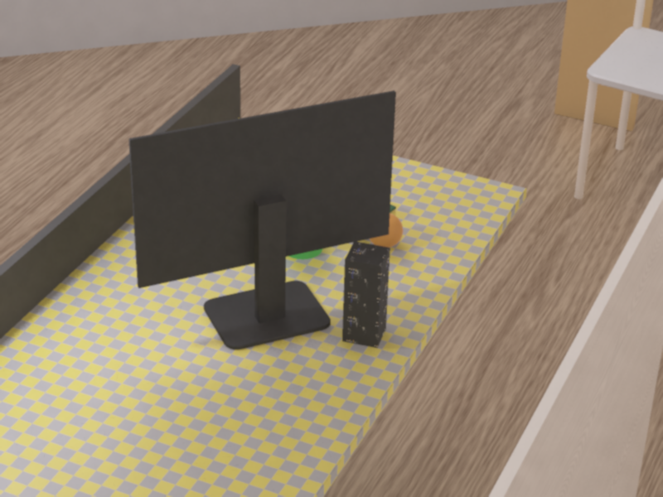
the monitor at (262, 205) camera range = 9.3 feet.
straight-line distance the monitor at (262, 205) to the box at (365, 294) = 0.8 feet.
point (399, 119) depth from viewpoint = 17.9 feet.
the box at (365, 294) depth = 9.4 feet.
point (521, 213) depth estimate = 16.2 feet.
